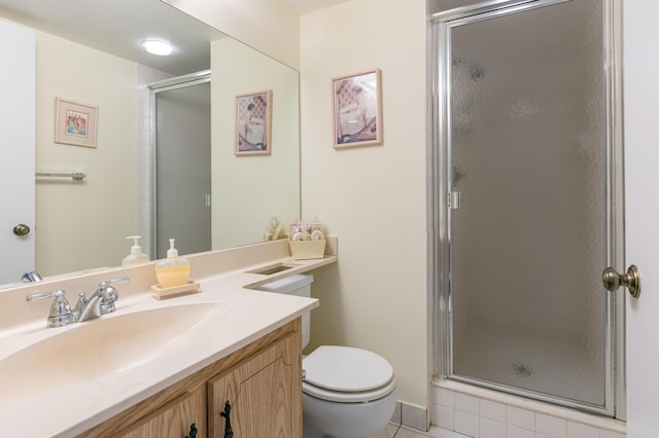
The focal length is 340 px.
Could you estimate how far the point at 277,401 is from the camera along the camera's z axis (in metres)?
0.94

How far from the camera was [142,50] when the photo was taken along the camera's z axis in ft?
4.11

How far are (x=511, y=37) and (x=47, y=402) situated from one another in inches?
81.9

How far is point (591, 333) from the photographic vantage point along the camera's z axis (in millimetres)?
1516

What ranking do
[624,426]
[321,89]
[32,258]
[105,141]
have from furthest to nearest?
1. [321,89]
2. [624,426]
3. [105,141]
4. [32,258]

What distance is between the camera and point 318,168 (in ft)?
6.52

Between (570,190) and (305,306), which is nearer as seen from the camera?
(305,306)

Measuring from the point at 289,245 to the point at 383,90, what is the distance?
0.96m

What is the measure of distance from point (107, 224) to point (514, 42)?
6.26 feet

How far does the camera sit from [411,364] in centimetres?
174

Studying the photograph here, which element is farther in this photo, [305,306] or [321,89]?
[321,89]

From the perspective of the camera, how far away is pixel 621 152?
4.64 feet

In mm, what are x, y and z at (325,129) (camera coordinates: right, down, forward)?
(-21, -516, 1957)

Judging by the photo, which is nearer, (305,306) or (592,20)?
(305,306)

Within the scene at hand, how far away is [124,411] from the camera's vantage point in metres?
0.57

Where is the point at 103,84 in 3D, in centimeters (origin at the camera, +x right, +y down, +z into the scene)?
(-74, -44, 112)

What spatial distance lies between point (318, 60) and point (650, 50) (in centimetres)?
157

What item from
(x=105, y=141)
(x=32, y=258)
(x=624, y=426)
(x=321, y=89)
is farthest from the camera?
(x=321, y=89)

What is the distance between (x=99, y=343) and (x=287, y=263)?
966 mm

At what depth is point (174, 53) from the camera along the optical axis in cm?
137

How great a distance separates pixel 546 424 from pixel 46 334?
190 centimetres

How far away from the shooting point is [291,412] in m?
1.00

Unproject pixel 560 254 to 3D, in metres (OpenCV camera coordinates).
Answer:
(1.06, 0.16, 1.57)
